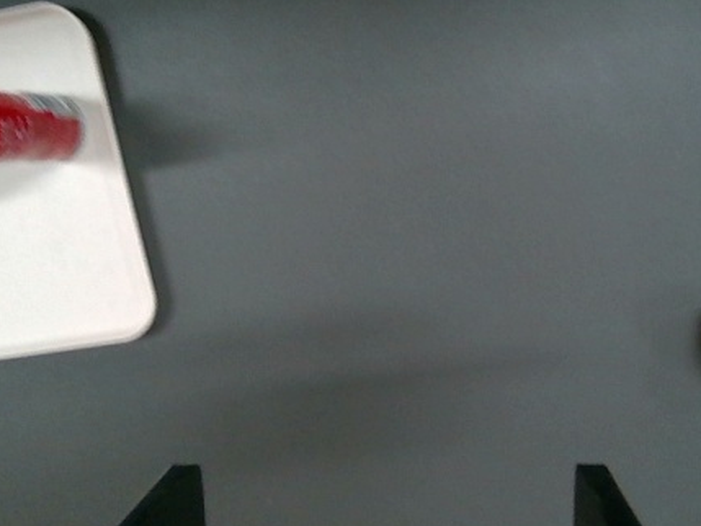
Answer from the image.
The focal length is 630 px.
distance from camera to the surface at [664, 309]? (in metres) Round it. 0.47
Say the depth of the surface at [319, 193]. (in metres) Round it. 0.50
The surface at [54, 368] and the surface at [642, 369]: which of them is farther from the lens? surface at [54, 368]
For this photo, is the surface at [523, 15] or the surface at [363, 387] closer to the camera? surface at [523, 15]
